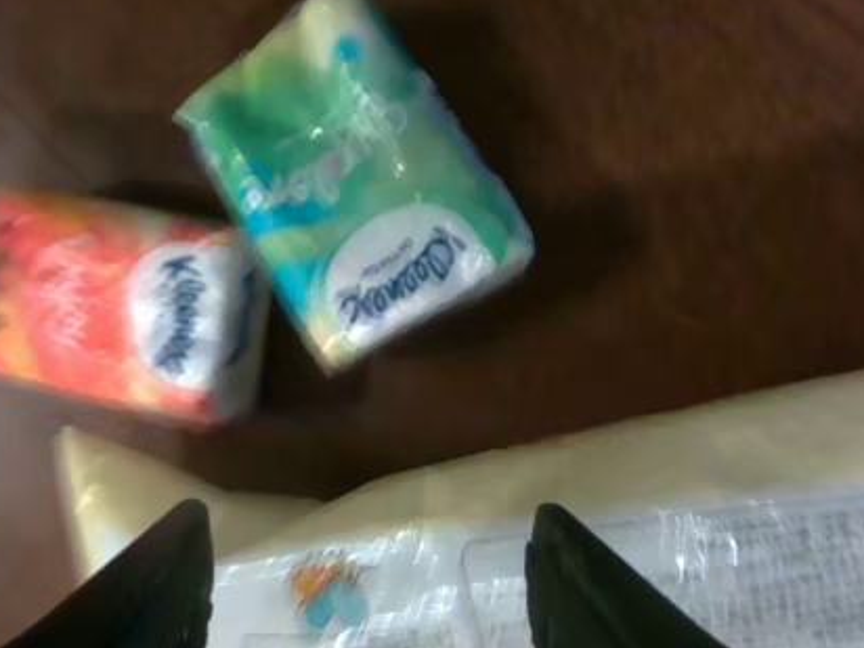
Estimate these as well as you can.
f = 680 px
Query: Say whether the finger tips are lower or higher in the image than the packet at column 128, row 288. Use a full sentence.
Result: In the image, the finger tips appear lower than the packet at column 128, row 288.
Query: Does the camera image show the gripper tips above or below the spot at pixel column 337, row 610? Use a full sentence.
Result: In the camera image, the gripper tips are above the spot at pixel column 337, row 610.
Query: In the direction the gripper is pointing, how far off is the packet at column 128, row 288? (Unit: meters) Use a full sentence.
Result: The forward offset of the packet at column 128, row 288 from the gripper's fingertips along the approach axis is 0.077m.
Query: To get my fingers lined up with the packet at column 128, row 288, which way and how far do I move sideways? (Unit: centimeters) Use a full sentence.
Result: The lateral move that lines the hand up with the packet at column 128, row 288 is 5.8cm to the left.
